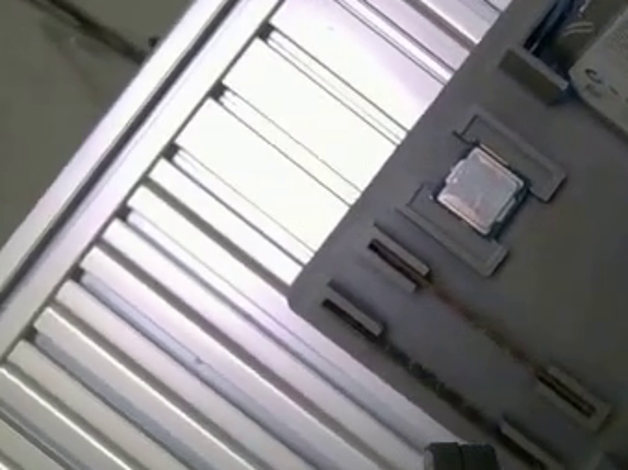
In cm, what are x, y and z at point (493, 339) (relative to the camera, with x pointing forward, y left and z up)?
(35.9, -9.0, -5.3)

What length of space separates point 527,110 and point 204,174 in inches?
6.62

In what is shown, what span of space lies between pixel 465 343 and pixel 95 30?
3.221ft

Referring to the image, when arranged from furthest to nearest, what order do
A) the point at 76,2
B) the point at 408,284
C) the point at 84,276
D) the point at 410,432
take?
the point at 76,2 > the point at 84,276 > the point at 410,432 > the point at 408,284

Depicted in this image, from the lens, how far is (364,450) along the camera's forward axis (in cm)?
37.4

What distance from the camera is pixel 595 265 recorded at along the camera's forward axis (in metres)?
0.353

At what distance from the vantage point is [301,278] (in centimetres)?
37.1

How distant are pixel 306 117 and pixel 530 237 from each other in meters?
0.129

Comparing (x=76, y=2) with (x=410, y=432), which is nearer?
(x=410, y=432)

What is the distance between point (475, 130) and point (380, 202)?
0.193 ft

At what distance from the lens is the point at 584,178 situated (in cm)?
35.4

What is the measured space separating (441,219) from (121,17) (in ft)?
3.079

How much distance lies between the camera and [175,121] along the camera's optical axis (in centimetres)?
38.8

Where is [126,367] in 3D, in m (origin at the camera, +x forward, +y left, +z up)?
(0.391, 0.095, -0.068)

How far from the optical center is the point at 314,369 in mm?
378

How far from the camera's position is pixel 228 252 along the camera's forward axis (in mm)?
384

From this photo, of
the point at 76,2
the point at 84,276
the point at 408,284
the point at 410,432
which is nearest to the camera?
the point at 408,284

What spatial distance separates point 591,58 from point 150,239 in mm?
233

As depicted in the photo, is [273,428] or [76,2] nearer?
[273,428]

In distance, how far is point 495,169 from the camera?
35.0 cm

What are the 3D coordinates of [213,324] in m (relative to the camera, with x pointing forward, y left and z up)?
(0.385, 0.050, -0.046)

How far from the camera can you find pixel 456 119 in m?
0.361

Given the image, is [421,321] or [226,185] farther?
[226,185]
